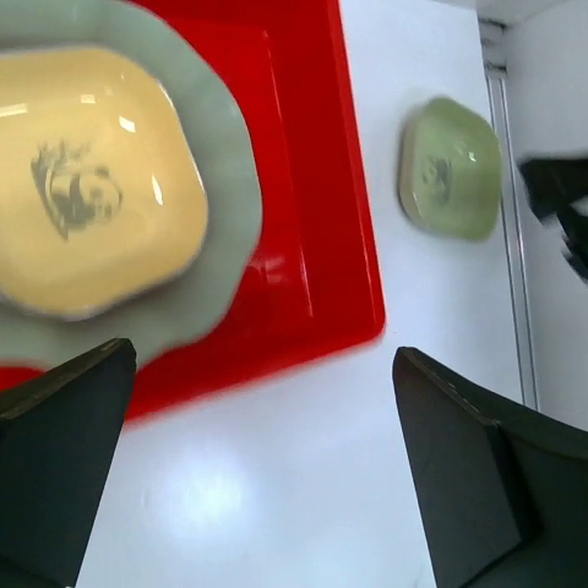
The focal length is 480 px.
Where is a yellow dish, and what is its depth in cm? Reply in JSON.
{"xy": [58, 159], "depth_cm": 29.7}
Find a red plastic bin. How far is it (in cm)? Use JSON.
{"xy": [309, 303], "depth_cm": 42.8}
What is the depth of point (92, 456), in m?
0.119
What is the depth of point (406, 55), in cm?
50.6
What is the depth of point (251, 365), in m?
0.326
